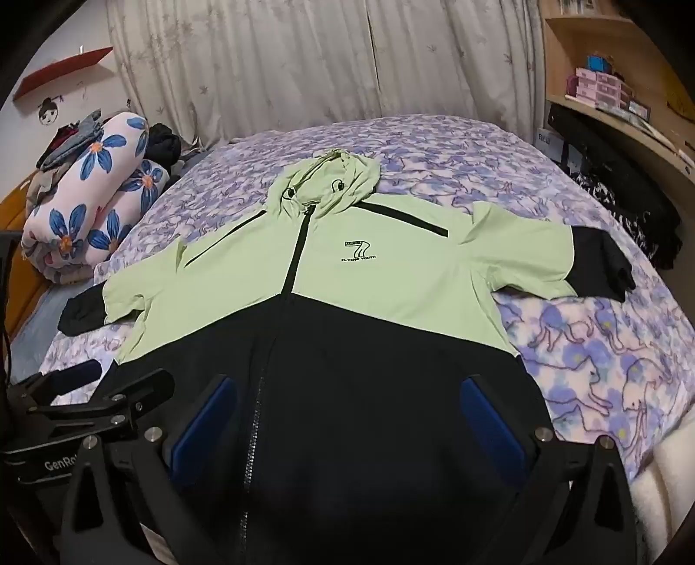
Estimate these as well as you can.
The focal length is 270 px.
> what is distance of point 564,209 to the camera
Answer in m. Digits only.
0.426
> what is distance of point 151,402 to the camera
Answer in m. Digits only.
0.108
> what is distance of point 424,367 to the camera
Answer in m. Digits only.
0.241
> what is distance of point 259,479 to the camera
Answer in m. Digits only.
0.181
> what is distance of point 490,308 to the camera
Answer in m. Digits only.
0.282
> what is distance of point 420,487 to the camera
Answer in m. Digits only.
0.164
